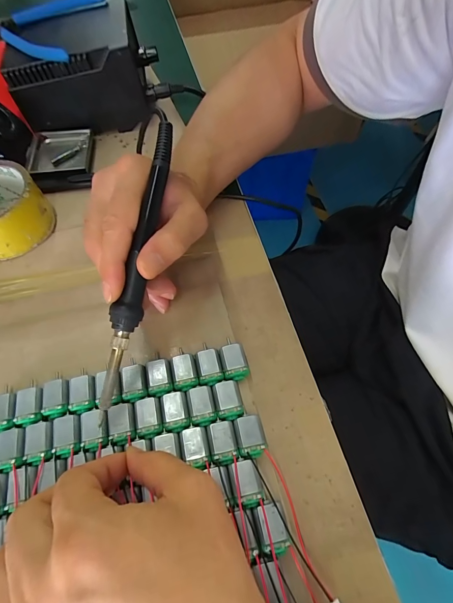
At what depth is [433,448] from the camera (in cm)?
30.3

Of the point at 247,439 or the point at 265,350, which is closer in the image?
the point at 247,439

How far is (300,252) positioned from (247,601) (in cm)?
37.2

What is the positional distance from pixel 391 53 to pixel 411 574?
0.61 m

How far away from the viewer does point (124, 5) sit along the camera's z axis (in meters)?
0.38

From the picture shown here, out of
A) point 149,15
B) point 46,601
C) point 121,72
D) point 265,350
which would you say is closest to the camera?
point 46,601

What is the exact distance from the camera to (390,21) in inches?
9.76

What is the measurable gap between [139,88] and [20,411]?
0.35 meters

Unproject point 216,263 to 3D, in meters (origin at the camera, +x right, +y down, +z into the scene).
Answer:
(-0.010, -0.036, 0.305)

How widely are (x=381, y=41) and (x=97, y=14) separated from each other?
324mm

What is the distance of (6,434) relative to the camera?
22.0cm

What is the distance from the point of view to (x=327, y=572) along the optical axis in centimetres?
20.0

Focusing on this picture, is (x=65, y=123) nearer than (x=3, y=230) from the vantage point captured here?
No

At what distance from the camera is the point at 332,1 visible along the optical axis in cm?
28.8

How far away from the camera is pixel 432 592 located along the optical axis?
43.7 cm

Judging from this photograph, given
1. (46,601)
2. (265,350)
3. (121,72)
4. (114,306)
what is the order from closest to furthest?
1. (46,601)
2. (114,306)
3. (265,350)
4. (121,72)

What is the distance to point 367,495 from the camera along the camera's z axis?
0.32 metres

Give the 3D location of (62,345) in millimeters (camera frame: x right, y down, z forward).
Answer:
(-138, 37, 265)

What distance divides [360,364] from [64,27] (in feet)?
1.68

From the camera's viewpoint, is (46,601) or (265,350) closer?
(46,601)

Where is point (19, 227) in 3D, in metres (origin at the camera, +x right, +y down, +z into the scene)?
(-0.190, -0.068, 0.287)

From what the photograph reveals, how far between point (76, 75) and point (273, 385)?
0.37 meters

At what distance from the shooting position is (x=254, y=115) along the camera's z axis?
1.048 feet
